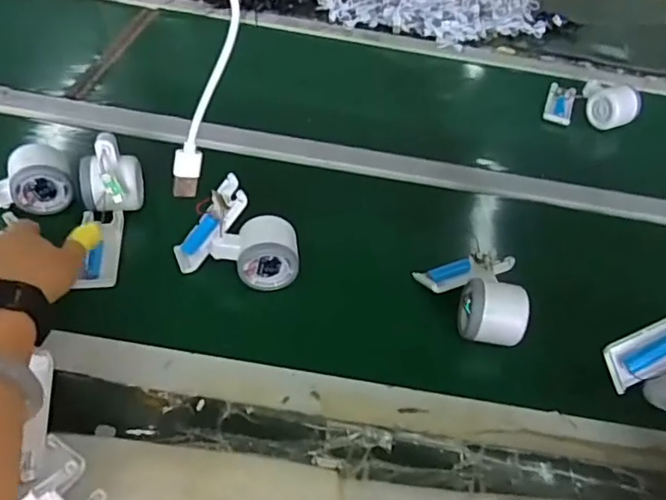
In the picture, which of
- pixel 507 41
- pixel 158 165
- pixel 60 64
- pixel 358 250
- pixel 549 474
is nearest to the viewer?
pixel 549 474

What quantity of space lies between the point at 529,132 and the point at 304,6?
45.5 cm

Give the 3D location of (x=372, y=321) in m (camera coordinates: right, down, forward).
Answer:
(0.041, 0.075, 0.565)

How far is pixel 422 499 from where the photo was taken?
41.6 centimetres

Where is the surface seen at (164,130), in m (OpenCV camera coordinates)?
(-0.209, -0.148, 0.698)

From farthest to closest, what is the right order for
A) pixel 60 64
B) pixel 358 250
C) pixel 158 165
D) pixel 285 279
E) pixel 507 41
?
pixel 60 64 > pixel 507 41 > pixel 158 165 > pixel 358 250 > pixel 285 279

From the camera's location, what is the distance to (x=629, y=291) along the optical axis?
29.25 inches

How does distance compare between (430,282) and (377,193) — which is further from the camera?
(377,193)

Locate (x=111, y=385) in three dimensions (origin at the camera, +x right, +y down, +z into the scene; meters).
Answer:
(-0.184, 0.113, 0.456)

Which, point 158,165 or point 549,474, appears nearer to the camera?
point 549,474

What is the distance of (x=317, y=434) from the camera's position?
0.447 m

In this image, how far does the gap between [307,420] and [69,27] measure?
123.1 centimetres

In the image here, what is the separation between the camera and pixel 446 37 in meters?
0.933

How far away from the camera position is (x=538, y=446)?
17.72 inches

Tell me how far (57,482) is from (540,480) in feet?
1.191

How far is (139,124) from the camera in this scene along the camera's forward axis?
27.39 inches

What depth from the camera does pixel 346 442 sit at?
0.442 m

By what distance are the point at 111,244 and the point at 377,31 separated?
0.610 metres

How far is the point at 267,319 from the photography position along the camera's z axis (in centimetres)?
58.3

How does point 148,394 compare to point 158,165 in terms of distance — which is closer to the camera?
point 148,394

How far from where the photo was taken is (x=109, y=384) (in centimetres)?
45.6

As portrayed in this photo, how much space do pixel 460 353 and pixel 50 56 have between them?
4.274 ft

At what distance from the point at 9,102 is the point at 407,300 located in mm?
557
